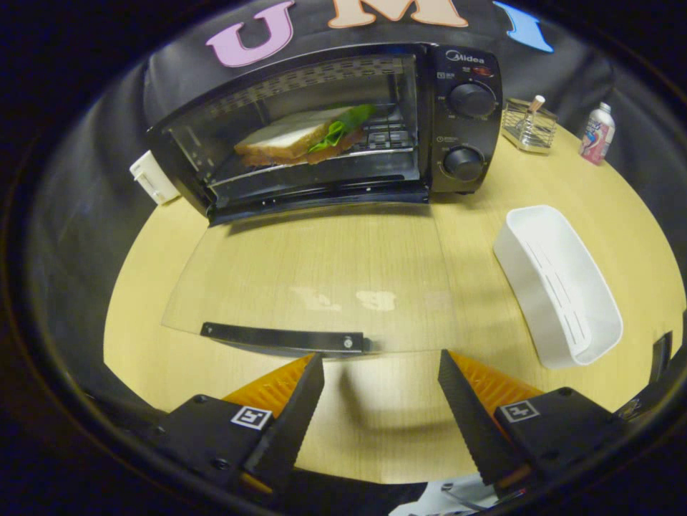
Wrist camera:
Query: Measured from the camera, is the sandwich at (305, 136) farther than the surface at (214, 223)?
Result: no
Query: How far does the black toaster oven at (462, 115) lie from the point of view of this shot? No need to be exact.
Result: 134mm
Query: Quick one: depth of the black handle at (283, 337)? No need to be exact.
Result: 163mm
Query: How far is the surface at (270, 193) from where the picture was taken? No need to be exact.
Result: 258mm
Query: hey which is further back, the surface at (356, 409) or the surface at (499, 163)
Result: the surface at (499, 163)
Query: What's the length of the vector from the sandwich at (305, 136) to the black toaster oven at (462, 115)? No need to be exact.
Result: 131mm
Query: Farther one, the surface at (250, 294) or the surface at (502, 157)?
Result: the surface at (502, 157)
